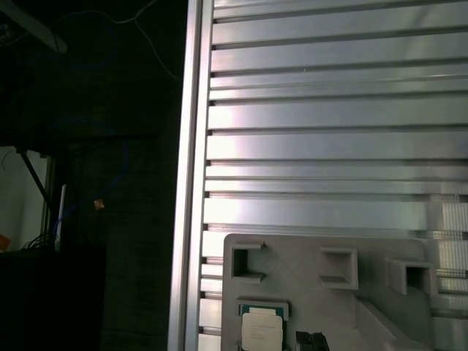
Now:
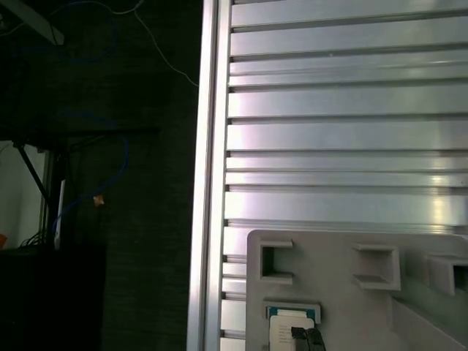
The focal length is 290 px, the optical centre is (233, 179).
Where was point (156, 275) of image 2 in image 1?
[154, 278]
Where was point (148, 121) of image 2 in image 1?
[146, 127]
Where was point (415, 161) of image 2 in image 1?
[382, 170]
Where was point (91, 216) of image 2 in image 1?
[91, 219]
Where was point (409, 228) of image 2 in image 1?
[376, 233]
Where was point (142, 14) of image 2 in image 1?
[142, 23]
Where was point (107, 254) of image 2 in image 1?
[106, 257]
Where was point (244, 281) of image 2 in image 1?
[221, 281]
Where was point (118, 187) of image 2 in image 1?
[117, 191]
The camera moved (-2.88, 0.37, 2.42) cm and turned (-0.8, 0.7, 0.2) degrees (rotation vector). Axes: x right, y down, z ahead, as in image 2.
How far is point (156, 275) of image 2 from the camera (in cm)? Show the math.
In image 1: (154, 278)
Lens distortion: small
Without the rotation = (154, 278) rotated by (0.8, -0.7, -0.2) degrees = (151, 274)
Shift in x = 151 - 156 = -5 px, too small to triangulate
Estimated depth ≈ 113.3 cm
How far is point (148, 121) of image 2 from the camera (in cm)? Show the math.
In image 1: (146, 127)
Lens distortion: small
Without the rotation = (146, 127) rotated by (0.8, -0.7, -0.2) degrees = (142, 123)
Shift in x = 142 - 148 = -6 px, too small to triangulate
Estimated depth ≈ 120.0 cm
